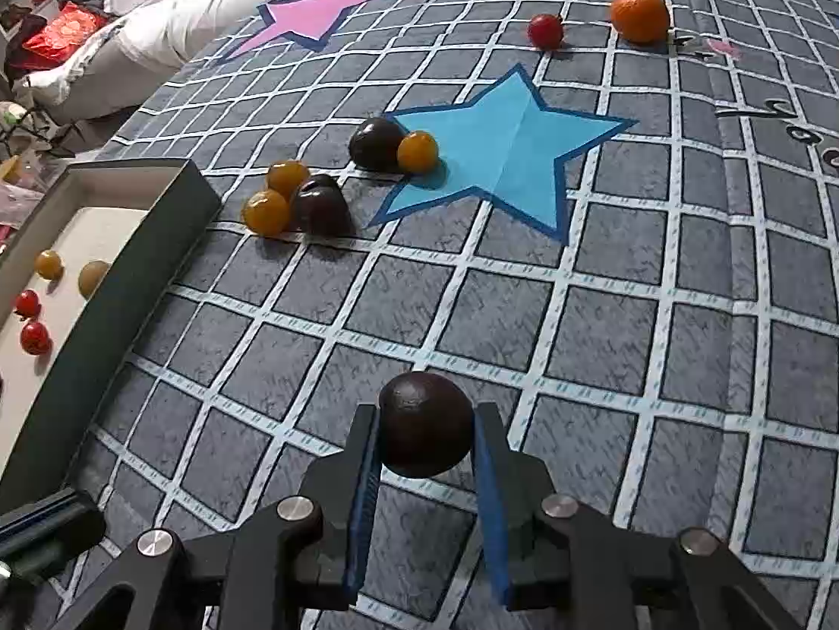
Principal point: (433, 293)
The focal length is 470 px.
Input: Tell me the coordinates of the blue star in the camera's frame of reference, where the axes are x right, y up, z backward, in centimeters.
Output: 3.7, 7.3, -20.9
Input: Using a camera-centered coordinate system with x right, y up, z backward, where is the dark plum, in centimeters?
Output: 0.1, -2.9, -10.9
